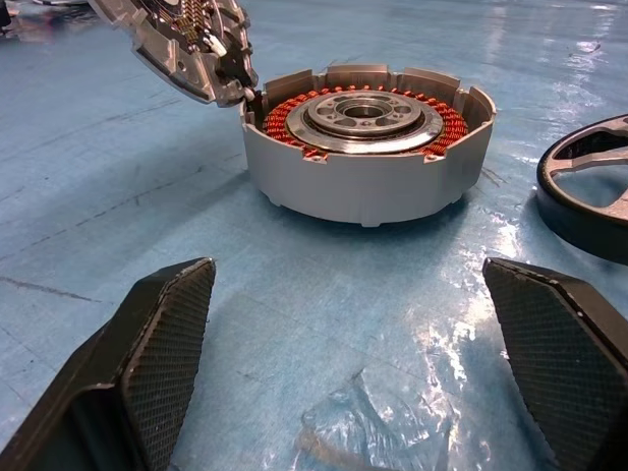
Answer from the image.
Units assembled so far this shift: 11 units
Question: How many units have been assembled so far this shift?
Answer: So far, 11 units have been assembled this shift.

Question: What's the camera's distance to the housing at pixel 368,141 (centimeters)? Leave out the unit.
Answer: 13.6

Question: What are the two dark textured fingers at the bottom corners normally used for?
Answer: Gripping and holding objects

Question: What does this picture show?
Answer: A round grey metal part with copper-coloured windings sits on a scuffed blue surface, with a spoked ring to its right, an open metal piece holding electronics at the upper left, and two black gripper fingers in the foreground.

